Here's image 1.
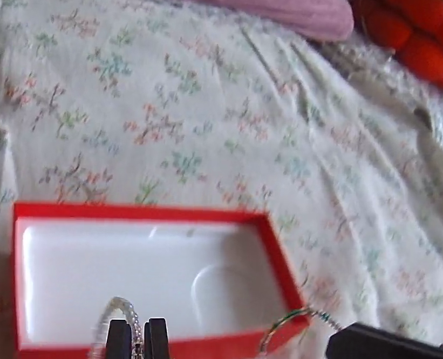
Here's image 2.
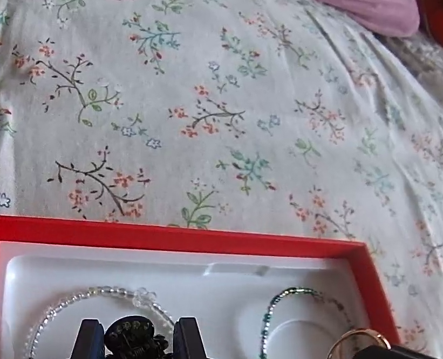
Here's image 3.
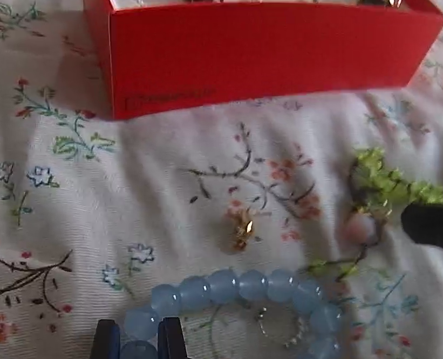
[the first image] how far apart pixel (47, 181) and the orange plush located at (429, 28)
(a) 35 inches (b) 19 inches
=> (a) 35 inches
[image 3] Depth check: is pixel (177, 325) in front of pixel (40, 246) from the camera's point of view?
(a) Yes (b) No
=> (a) Yes
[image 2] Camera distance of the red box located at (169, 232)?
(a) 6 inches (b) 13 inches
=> (a) 6 inches
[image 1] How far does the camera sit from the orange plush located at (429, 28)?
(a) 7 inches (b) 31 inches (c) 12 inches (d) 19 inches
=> (b) 31 inches
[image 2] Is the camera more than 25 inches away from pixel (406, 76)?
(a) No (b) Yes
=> (a) No
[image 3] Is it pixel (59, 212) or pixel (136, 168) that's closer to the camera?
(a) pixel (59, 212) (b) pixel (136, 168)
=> (a) pixel (59, 212)
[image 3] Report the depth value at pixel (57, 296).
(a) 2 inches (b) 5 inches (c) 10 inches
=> (b) 5 inches
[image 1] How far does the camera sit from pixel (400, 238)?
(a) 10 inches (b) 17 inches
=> (b) 17 inches
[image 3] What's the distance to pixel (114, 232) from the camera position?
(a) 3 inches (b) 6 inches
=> (b) 6 inches
